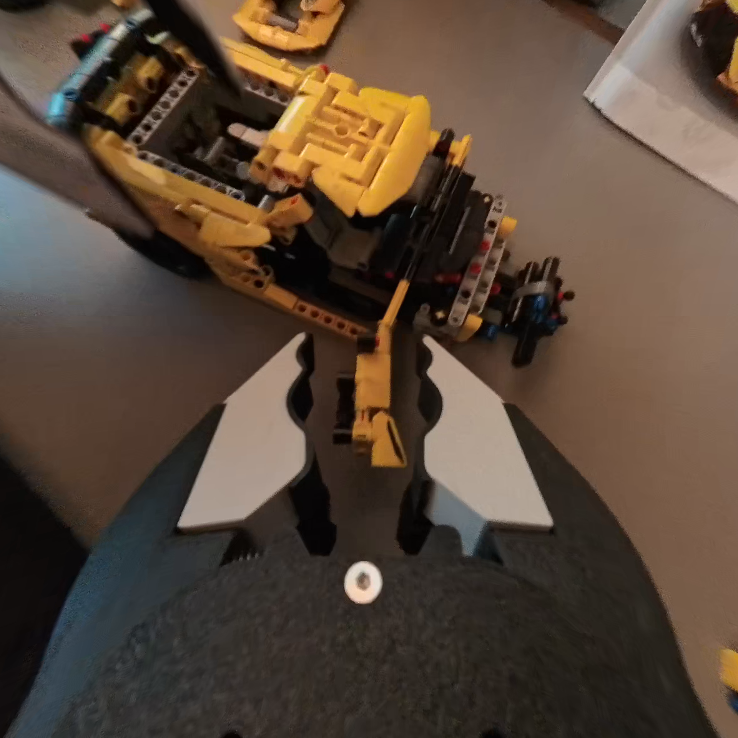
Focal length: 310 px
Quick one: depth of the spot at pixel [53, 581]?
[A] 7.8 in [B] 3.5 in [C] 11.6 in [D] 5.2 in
D
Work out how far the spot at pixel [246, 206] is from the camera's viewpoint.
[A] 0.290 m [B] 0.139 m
B
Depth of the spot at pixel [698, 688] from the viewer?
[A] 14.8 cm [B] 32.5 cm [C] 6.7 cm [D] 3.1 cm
A
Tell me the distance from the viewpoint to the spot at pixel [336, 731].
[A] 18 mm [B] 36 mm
B
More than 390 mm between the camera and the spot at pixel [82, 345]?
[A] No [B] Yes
A
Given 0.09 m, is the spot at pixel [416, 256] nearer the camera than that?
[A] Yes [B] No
B
